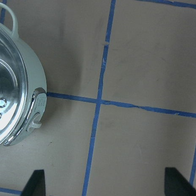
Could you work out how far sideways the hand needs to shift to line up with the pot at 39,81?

Left: 10.5 centimeters.

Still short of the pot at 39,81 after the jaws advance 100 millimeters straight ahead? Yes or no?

Yes.

